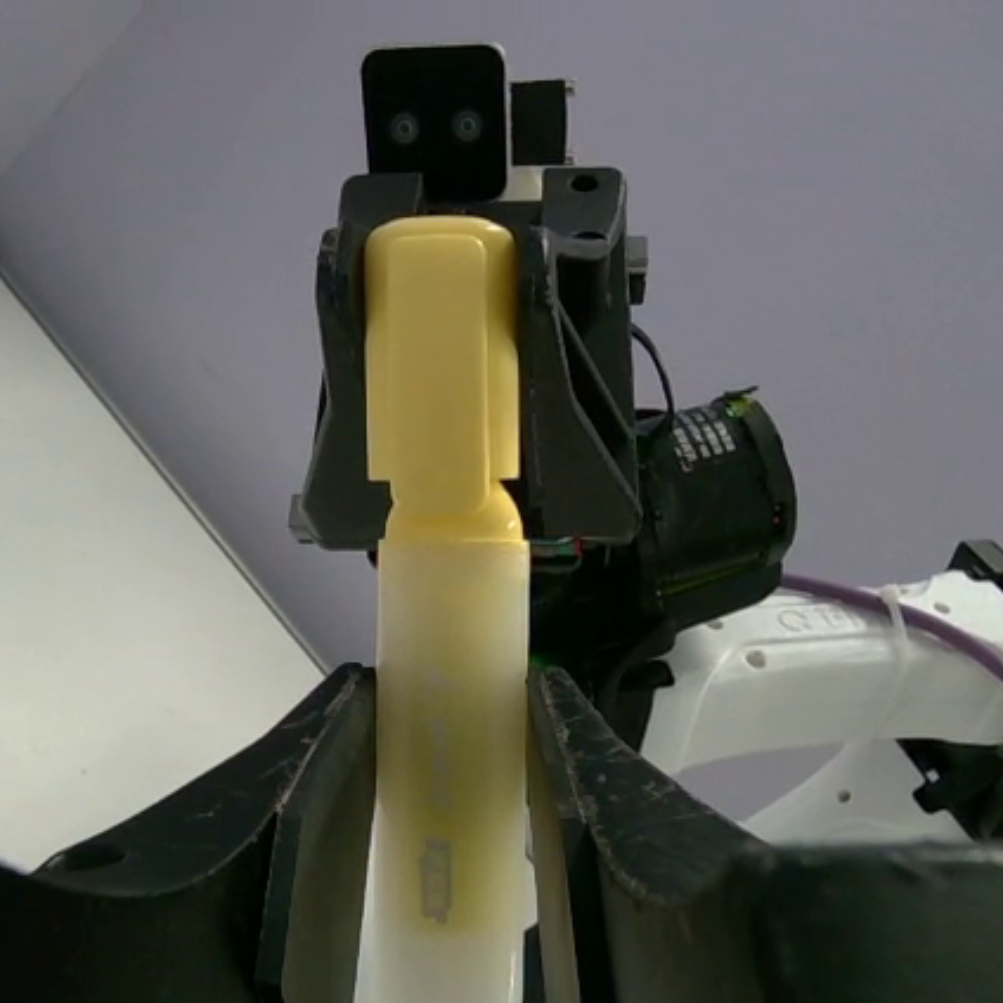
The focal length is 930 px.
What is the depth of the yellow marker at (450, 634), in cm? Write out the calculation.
Actual size ≈ 2.2 cm
Opposite edges: (378, 635), (525, 634)
Apparent size = √((525 - 378)² + (635 - 634)²) = 147 px
Depth = focal length × actual size / apparent size = 930 × 2.2 / 147 = 13.9 cm
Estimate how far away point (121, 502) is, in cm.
69.4
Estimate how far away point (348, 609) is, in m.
0.821
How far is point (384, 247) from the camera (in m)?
0.136
